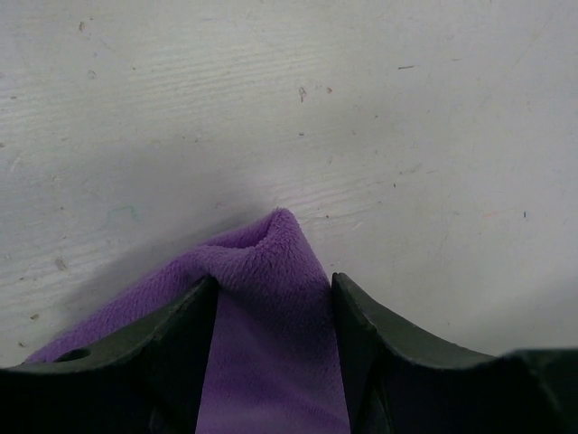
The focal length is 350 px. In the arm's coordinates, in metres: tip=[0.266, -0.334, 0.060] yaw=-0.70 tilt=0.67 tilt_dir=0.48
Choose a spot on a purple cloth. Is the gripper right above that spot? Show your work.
Purple cloth: pixel (274, 374)
Spot straight below the gripper: (275, 278)
Offset right in the picture ≈ 0.003 m
Offset up in the picture ≈ -0.058 m
Picture right, in the arm's axes = (cos(yaw), sin(yaw)) = (cos(-0.70), sin(-0.70)) = (0.765, -0.644)
Picture up, in the arm's axes = (-sin(yaw), cos(yaw)) = (0.644, 0.765)
Move = offset right · picture right + offset up · picture up = 0.003 · (0.765, -0.644) + (-0.058) · (0.644, 0.765) = (-0.035, -0.046) m
Goal = tip + move = (0.266, -0.334) + (-0.035, -0.046) = (0.231, -0.380) m
Length of the move = √((-0.035)² + (-0.046)²) = 0.058 m
Lined up (within 0.02 m)? 0.058 ≥ 0.02, so no
